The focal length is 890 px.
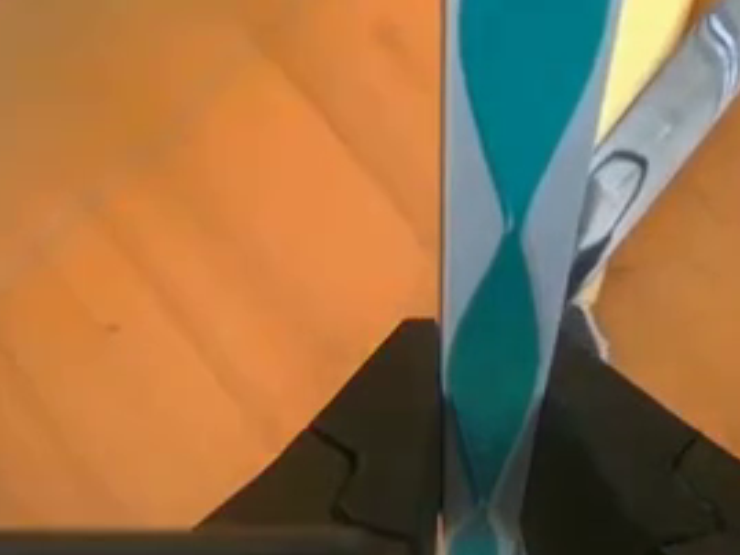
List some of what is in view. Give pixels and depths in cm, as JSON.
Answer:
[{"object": "slim flat knife", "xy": [502, 92], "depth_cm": 6.6}]

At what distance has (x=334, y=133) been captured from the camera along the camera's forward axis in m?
0.20

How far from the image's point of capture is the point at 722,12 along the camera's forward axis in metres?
0.18

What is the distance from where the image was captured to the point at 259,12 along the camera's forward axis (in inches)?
8.08

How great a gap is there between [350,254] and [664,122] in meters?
0.07

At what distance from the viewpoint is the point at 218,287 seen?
0.21 m

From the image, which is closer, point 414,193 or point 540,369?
point 540,369

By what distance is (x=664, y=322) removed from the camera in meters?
0.19

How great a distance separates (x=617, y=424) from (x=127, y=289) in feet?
0.51

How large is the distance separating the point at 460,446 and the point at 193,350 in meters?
0.13

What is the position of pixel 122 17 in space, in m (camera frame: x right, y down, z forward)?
(-0.048, -0.051, 0.172)

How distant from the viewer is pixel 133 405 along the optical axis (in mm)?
209

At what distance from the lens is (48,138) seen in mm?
189

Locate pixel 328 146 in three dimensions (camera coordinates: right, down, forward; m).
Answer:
(-0.009, -0.030, 0.205)

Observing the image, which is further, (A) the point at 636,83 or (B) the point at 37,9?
(A) the point at 636,83

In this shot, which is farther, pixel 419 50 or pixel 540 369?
pixel 419 50

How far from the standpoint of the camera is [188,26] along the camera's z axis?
18.9 centimetres
